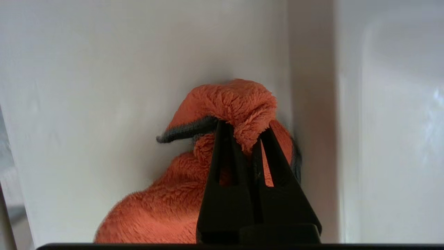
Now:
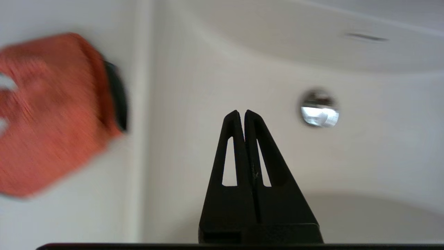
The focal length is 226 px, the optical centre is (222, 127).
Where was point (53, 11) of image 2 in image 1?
[167, 105]
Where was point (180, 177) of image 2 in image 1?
out of view
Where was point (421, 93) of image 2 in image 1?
out of view
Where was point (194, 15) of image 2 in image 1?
[357, 54]
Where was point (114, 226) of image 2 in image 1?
out of view
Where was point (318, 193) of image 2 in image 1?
out of view
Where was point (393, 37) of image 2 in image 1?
out of view
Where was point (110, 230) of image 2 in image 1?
out of view
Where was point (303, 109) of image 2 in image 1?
out of view
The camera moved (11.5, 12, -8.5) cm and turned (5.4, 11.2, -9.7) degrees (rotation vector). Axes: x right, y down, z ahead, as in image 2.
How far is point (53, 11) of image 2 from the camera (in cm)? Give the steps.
Same point in image 1: (167, 105)
Lens distortion: small
Without the rotation = (167, 105) rotated by (-5.4, -11.2, 9.7) degrees = (121, 112)
Shift in y = 112 − 11 = 101 px
Pixels from centre = 112 − 127 = -15 px
Depth = (focal length × move down − pixels from centre × move ahead) ÷ shift = (226 × 12 − (-15) × (-8.5)) ÷ 101 = (2712 − 127.5) ÷ 101 = 2584.5 ÷ 101 = 25.6 cm
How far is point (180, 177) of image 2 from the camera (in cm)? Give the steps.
Same point in image 1: out of view, so can't triangulate
Estimated depth ≈ 31.6 cm
